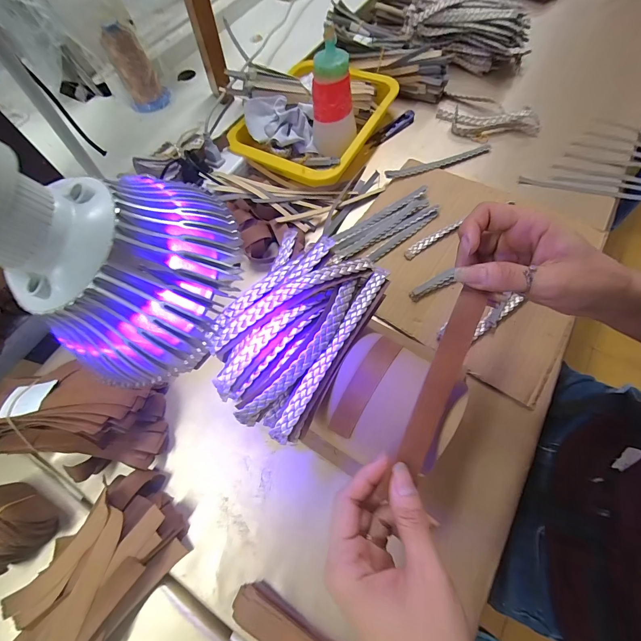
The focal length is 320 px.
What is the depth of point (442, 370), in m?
0.224
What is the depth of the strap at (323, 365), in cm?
26.3
